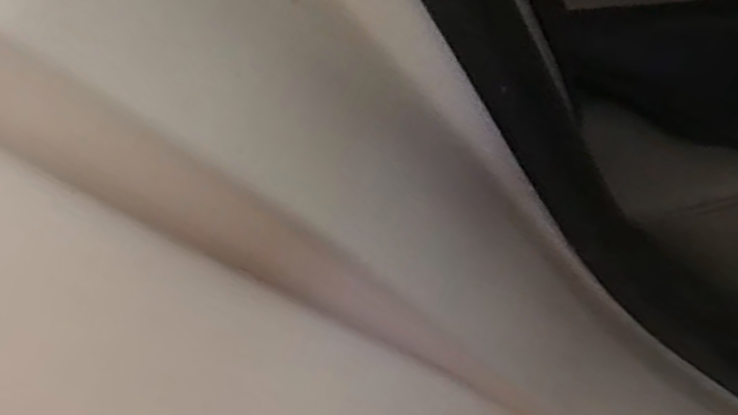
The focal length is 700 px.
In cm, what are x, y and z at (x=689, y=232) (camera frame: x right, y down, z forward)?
(17.6, 1.3, 38.3)

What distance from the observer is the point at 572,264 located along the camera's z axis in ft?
0.948

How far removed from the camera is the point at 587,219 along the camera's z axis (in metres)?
0.289

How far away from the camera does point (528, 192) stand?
26.4cm

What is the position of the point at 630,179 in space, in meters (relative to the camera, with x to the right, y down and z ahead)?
(0.149, -0.016, 0.397)

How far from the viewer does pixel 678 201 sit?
38.2cm

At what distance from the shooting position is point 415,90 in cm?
22.7

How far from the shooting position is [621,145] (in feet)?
1.344

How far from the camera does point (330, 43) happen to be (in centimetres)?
21.1

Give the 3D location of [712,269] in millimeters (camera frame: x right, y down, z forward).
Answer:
(197, 35, 400)

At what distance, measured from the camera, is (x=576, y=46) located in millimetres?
458

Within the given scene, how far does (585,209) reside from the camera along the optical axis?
0.286 meters
